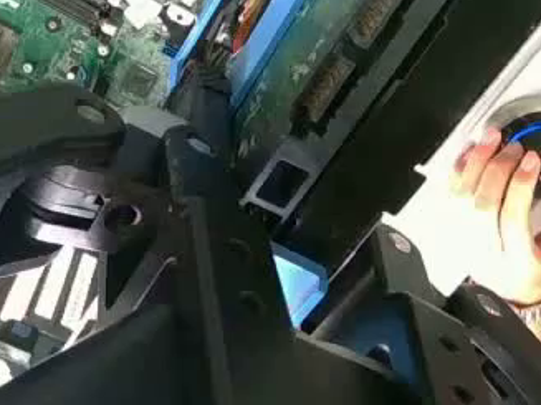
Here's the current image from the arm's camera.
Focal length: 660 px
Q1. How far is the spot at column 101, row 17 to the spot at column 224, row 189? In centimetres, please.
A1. ~35.8 centimetres

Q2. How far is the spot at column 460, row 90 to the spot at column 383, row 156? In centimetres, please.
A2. ~1.8 centimetres

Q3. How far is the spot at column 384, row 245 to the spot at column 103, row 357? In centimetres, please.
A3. ~6.3 centimetres

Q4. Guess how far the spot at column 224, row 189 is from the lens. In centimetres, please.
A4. ~11.0 centimetres

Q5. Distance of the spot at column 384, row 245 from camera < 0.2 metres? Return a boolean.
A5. true

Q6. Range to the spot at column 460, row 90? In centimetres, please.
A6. ~11.3 centimetres

